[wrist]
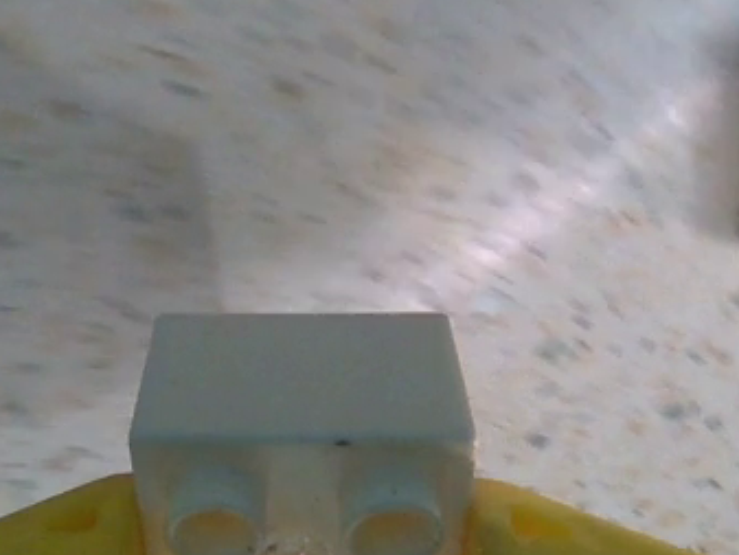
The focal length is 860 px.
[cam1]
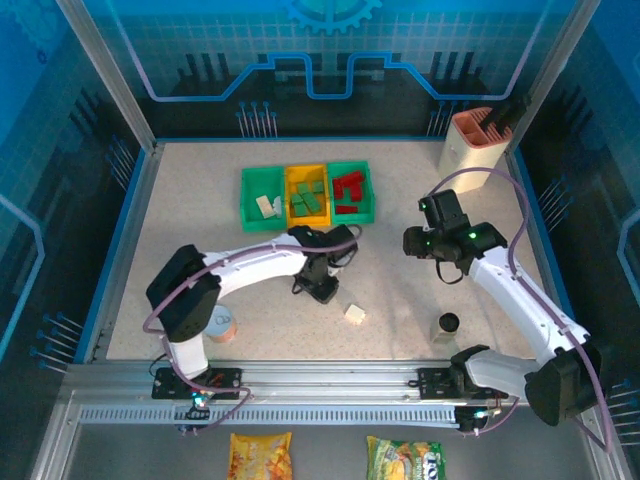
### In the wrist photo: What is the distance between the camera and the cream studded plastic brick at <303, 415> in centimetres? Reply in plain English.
About 8.1 centimeters.

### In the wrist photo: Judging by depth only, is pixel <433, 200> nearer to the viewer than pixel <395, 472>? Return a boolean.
false

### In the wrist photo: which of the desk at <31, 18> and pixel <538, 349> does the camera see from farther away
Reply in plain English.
I think pixel <538, 349>.

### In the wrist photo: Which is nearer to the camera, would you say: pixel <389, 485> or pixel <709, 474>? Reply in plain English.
Pixel <389, 485> is closer.

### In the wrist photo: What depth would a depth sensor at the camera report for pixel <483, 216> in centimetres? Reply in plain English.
The depth is 13.3 centimeters.

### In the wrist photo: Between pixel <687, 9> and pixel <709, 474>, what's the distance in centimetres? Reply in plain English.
Best guess: 8.2 centimeters.

